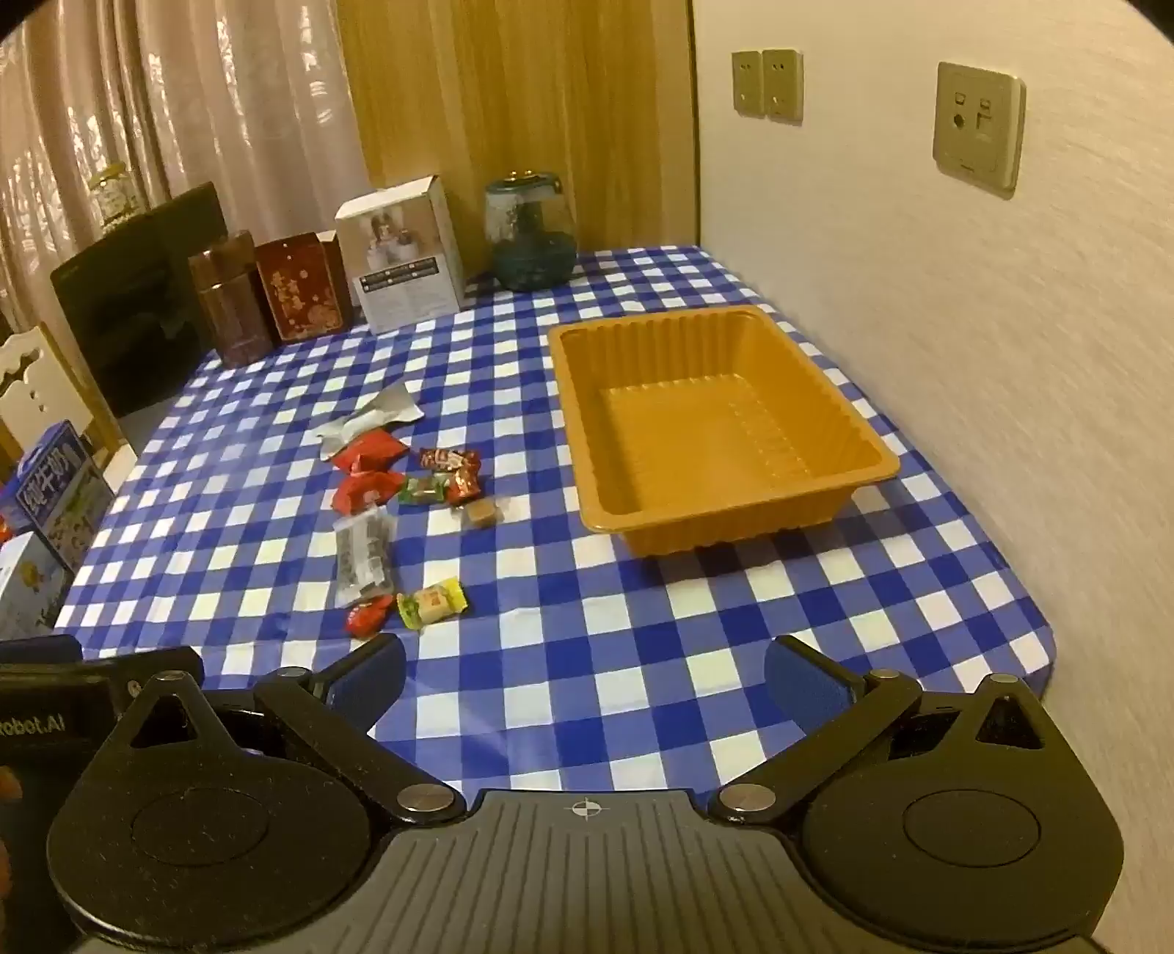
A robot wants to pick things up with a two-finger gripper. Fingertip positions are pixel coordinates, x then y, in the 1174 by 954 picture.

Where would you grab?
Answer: [[555, 432], [591, 424]]

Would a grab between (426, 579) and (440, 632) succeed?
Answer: Yes

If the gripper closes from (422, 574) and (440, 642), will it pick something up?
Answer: Yes

